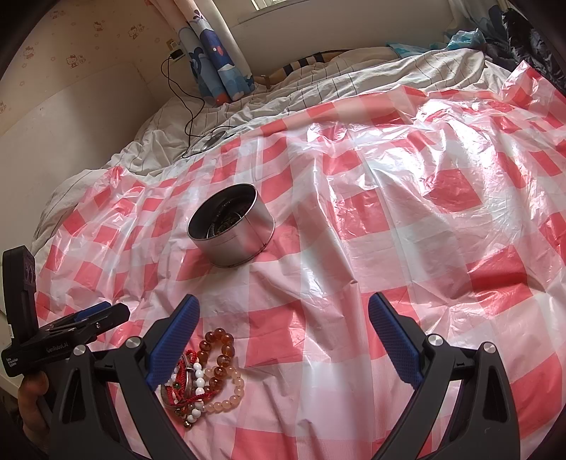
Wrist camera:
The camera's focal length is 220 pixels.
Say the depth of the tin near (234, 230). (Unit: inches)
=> 8.5 in
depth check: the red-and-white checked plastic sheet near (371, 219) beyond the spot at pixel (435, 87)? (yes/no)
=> no
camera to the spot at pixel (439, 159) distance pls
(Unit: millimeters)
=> 198 mm
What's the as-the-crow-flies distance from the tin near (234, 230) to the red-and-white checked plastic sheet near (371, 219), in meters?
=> 0.136 m
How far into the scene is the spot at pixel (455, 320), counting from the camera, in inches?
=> 4.5 in
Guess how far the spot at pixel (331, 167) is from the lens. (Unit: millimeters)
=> 281 mm
